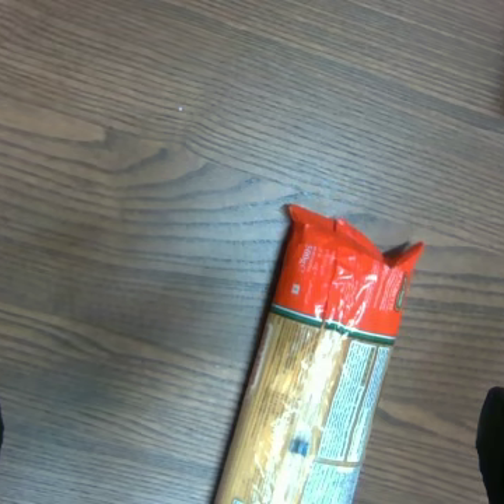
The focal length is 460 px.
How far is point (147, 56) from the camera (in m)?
0.292
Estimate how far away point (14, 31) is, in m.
0.281
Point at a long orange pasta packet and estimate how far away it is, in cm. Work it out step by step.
Position in the image: (294, 459)
Edge pixels: (258, 355), (380, 386)
Apparent size = sqrt((380 - 258)^2 + (386 - 355)^2) = 126 px
Real size ≈ 7.8 cm
Distance from the camera = focal length * real size / apparent size = 460 * 7.8 / 126 = 28.5 cm
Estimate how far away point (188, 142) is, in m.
0.296
